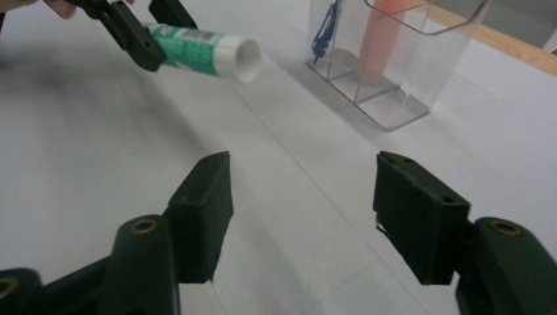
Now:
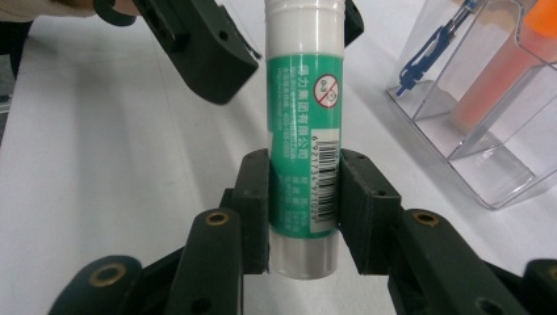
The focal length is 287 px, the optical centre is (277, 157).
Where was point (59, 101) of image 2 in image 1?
[34, 109]
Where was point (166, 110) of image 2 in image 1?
[126, 103]
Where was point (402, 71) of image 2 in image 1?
[313, 43]
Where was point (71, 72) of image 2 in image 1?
[40, 87]
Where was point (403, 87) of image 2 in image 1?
[317, 56]
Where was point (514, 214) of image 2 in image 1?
[405, 132]
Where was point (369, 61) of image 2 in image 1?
[293, 43]
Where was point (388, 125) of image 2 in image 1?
[309, 87]
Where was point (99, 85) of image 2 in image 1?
[66, 93]
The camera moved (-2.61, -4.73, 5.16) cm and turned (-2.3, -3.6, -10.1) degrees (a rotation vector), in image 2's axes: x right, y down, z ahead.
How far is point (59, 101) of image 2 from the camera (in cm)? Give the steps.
In image 1: (34, 109)
Lens distortion: small
Corrected for the turn = (34, 109) rotated by (2.3, 3.6, 10.1) degrees = (74, 61)
Disparity in y = 61 - 101 = -40 px
Pixels from centre = 61 - 157 = -96 px
Depth = (focal length × move down - pixels from centre × move ahead) / disparity = (287 × (-4.73) - (-96) × 5.16) / (-40) = (-1357.51 - (-495.36)) / (-40) = -862.15 / (-40) = 21.6 cm
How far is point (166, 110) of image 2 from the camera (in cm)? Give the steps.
In image 1: (126, 103)
Lens distortion: small
Corrected for the turn = (126, 103) rotated by (2.3, 3.6, 10.1) degrees = (159, 69)
Disparity in y = 69 - 110 = -41 px
Pixels from centre = 69 - 157 = -88 px
Depth = (focal length × move down - pixels from centre × move ahead) / disparity = (287 × (-4.73) - (-88) × 5.16) / (-41) = (-1357.51 - (-454.08)) / (-41) = -903.43 / (-41) = 22.0 cm
